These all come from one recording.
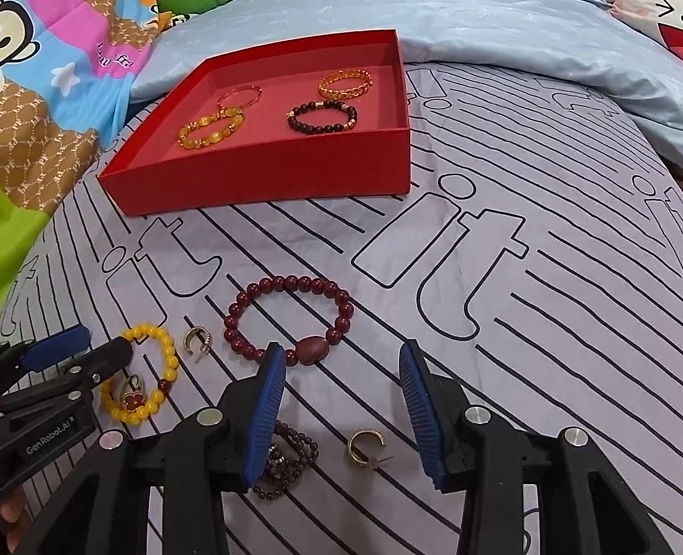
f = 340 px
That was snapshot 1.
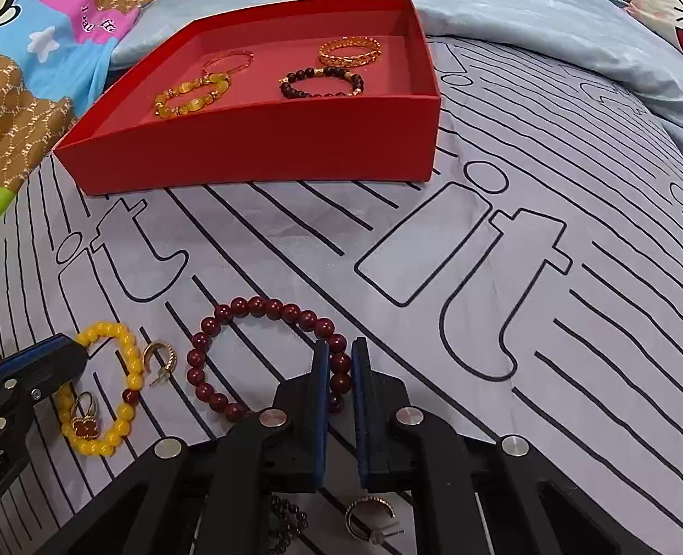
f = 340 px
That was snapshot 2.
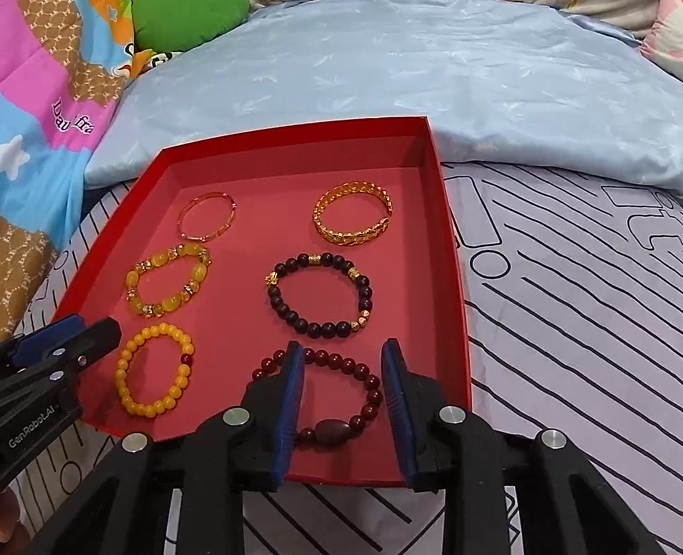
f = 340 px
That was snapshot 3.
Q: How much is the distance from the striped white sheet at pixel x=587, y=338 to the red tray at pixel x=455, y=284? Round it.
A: 4 inches
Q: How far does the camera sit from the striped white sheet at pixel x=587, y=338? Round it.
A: 6 inches
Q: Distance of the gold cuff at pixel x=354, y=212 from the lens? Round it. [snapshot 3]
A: 10 inches
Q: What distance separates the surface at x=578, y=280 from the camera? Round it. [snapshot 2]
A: 5 inches
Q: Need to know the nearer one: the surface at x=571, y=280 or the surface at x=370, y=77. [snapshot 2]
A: the surface at x=571, y=280
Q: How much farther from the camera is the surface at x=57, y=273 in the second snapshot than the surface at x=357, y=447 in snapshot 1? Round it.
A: 1 inch
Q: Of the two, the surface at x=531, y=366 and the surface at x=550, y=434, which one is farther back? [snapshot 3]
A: the surface at x=531, y=366
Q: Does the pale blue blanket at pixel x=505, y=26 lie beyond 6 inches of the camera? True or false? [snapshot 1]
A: true
